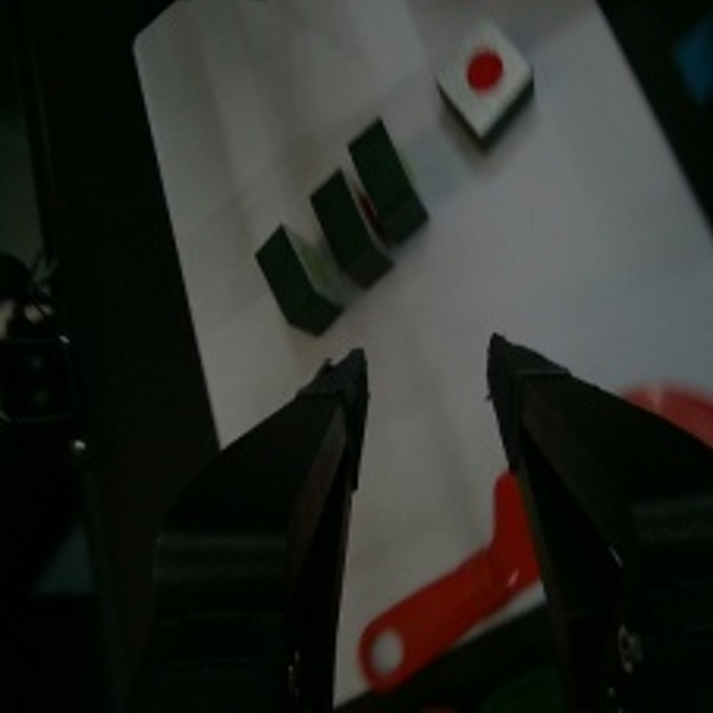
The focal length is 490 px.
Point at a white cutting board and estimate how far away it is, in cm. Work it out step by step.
Position in the image: (582, 240)
Opposite edges: (206, 362), (661, 134)
Apparent size = √((661 - 206)² + (362 - 134)²) = 509 px
Real size ≈ 27.2 cm
Depth = focal length × real size / apparent size = 490 × 27.2 / 509 = 26.2 cm
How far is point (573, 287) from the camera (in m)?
0.244
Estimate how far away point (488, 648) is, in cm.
23.6
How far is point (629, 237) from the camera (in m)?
0.240
